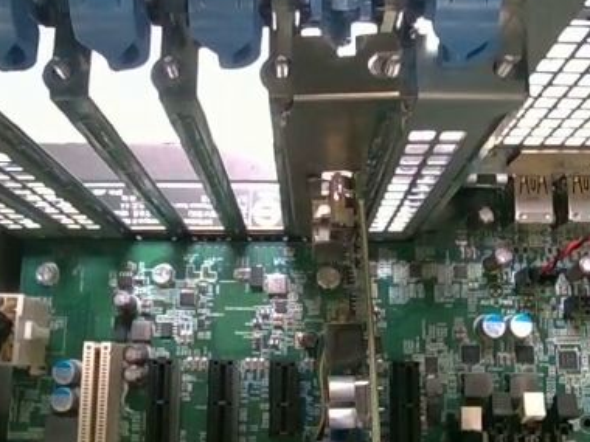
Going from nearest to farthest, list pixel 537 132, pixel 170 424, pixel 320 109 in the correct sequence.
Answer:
pixel 320 109 < pixel 537 132 < pixel 170 424

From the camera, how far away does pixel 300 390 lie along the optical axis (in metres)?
0.204

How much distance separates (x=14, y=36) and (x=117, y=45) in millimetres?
17

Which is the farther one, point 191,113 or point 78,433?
point 78,433

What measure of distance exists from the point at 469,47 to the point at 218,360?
0.448 feet

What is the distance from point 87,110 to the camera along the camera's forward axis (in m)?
0.123

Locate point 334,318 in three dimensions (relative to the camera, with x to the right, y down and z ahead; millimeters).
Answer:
(14, 34, 211)

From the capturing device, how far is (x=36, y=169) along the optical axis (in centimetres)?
15.4

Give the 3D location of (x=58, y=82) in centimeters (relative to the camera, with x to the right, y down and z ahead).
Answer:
(-4.4, -2.6, 11.7)

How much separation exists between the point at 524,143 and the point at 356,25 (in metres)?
0.093

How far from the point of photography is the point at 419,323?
8.32 inches

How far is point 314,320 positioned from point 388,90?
0.114 m

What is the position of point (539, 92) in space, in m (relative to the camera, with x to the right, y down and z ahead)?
(0.061, -0.032, 0.157)

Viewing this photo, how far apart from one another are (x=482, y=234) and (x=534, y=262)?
21mm

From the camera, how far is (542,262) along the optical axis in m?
0.214

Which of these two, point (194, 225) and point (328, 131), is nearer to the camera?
point (328, 131)

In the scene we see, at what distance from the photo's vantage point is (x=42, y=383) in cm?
20.6

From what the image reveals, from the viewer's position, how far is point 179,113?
12.4cm

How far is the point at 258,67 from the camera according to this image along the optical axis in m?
0.116

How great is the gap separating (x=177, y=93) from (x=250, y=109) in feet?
0.053

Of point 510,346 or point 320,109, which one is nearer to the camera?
point 320,109

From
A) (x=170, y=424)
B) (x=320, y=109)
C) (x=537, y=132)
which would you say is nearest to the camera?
(x=320, y=109)

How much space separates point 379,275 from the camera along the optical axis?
216mm
